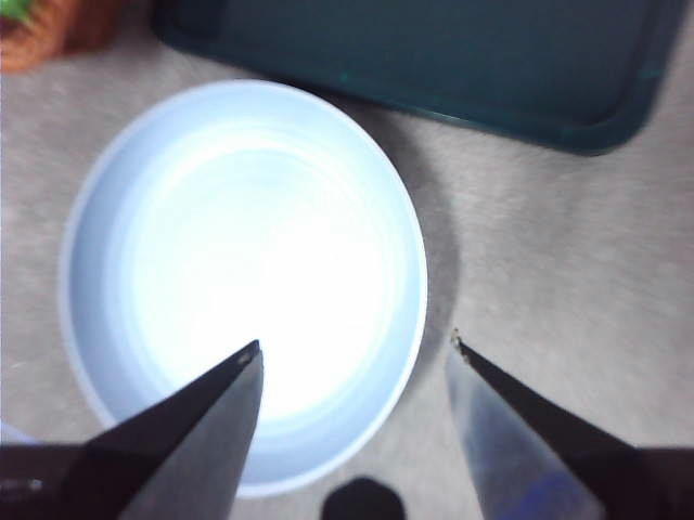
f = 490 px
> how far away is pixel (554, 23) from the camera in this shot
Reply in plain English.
Its depth is about 21.8 centimetres.
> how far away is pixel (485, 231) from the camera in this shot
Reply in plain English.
Its depth is about 22.7 centimetres.
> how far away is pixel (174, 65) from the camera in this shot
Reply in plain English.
Its depth is about 27.8 centimetres.
